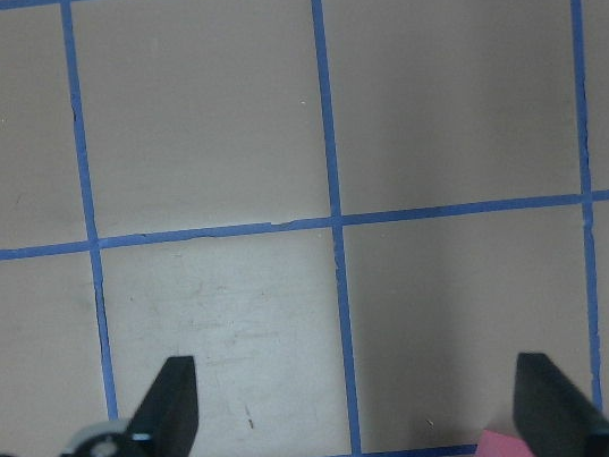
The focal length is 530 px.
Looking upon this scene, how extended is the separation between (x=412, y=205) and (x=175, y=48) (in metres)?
0.27

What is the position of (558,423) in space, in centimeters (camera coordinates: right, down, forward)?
(5.6, 4.3, 11.5)

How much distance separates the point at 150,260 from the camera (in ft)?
1.68

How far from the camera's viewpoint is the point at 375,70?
0.51 metres

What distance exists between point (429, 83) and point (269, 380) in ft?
1.07

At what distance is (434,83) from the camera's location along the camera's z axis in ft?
1.65

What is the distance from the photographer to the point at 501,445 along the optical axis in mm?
483

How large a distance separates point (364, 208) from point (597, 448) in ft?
1.34

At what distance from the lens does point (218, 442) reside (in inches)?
20.19

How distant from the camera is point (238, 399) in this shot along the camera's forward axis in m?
0.51

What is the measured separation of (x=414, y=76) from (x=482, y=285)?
21.0 cm

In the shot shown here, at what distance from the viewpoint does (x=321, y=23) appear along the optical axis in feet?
1.66

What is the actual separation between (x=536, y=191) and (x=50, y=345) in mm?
495

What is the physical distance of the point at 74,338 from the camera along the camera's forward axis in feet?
1.69

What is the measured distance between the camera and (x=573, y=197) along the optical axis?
0.50m

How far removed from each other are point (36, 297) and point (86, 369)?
85mm

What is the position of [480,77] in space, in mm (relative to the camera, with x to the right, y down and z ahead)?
(167, -143, 502)

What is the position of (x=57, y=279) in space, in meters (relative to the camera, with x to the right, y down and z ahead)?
(-0.242, 0.050, 0.516)
